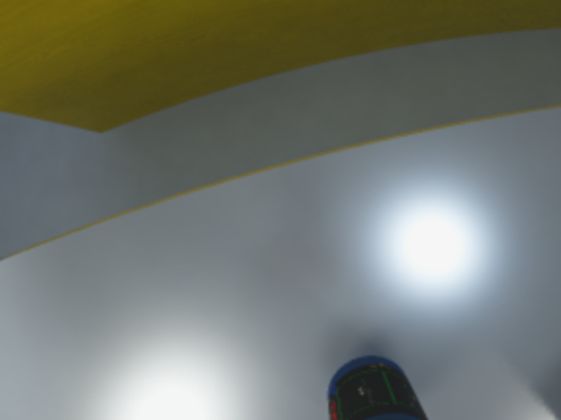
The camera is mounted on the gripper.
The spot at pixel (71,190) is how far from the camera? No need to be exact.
1015 millimetres
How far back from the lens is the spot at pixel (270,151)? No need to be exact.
979 millimetres
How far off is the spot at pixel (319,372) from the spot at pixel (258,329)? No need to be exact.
51 millimetres
